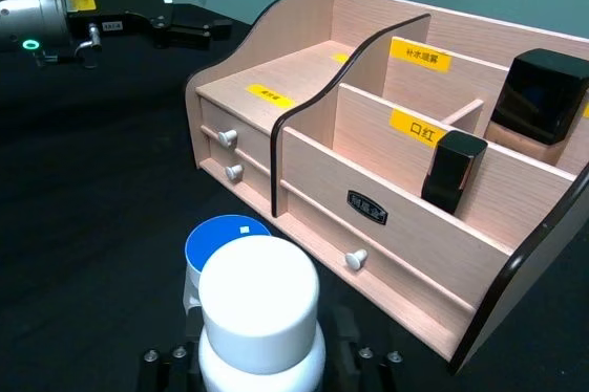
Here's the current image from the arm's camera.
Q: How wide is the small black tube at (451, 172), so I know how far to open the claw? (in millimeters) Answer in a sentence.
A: A grasp on the small black tube at (451, 172) requires a jaw opening of about 20 millimeters.
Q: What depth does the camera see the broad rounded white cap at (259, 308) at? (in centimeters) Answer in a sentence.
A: Seen from the camera, the broad rounded white cap at (259, 308) lies at a depth of 11.3 centimeters.
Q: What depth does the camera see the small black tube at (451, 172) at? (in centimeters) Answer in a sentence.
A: The z-distance from the camera to the small black tube at (451, 172) is 21.1 centimeters.
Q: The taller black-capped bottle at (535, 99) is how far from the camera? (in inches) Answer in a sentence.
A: In camera coordinates, the taller black-capped bottle at (535, 99) has a depth of 8.8 inches.
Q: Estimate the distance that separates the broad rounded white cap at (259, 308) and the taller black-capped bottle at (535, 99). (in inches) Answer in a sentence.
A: A string stretched from the broad rounded white cap at (259, 308) to the taller black-capped bottle at (535, 99) would measure 8.2 inches.
